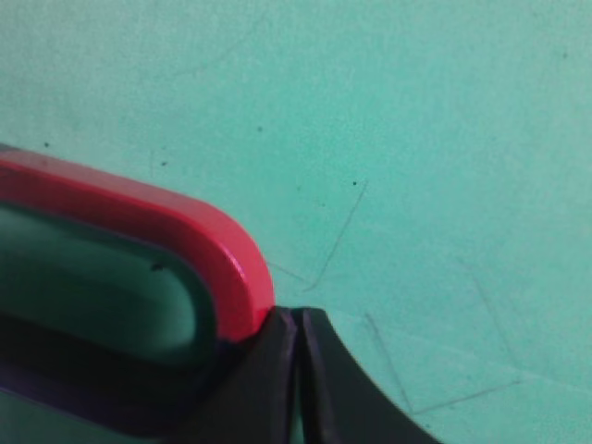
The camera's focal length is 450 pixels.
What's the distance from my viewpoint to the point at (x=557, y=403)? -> 0.116 metres
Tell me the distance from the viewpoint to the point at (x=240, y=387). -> 0.078 metres
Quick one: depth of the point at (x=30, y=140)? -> 0.132 metres
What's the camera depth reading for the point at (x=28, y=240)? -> 0.136 metres
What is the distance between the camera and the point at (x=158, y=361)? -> 0.134 metres
